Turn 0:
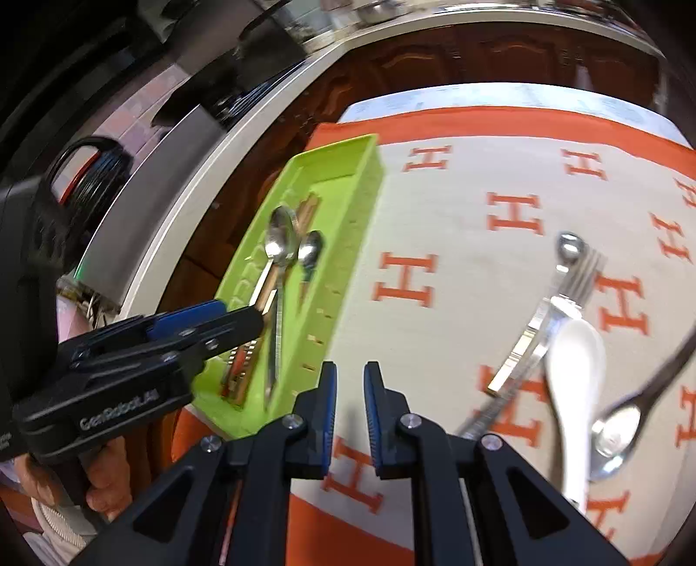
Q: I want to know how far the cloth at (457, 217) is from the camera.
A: 8.0 in
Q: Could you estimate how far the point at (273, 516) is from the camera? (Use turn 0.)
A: 1.6 in
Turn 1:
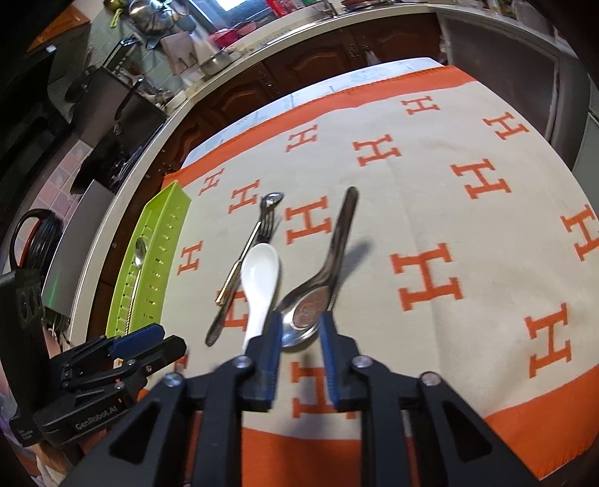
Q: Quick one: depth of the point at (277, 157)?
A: 11.6 in
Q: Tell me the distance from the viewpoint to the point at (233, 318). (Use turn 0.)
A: 5.2 in
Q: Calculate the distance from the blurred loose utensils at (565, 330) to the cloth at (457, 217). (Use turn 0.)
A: 5.0 in
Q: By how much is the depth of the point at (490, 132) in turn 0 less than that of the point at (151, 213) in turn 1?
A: 6.3 in
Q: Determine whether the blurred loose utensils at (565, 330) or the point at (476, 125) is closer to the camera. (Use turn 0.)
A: the blurred loose utensils at (565, 330)
